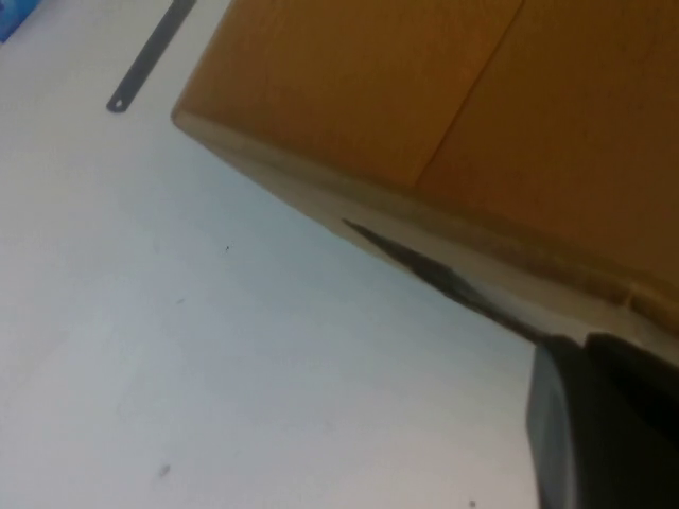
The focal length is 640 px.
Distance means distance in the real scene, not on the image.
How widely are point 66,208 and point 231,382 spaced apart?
262 mm

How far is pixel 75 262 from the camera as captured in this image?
54.4 centimetres

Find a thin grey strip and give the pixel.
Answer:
[150, 58]

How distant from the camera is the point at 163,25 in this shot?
0.65m

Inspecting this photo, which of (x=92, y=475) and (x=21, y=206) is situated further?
(x=21, y=206)

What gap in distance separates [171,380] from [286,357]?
0.09m

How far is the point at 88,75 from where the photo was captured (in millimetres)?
659

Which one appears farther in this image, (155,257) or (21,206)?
(21,206)

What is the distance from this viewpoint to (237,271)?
1.549ft

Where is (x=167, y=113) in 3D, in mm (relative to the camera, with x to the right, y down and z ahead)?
(-148, -141, 584)

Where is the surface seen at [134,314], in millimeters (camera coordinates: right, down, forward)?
(-150, 35, 493)

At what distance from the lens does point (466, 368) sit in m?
0.37

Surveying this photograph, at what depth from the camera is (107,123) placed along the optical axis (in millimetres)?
612

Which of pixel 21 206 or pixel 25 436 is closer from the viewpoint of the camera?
pixel 25 436

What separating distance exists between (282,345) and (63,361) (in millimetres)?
190

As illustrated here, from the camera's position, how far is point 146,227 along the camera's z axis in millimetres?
529

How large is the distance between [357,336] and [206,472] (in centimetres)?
12.9

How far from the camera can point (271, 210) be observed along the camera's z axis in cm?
48.5
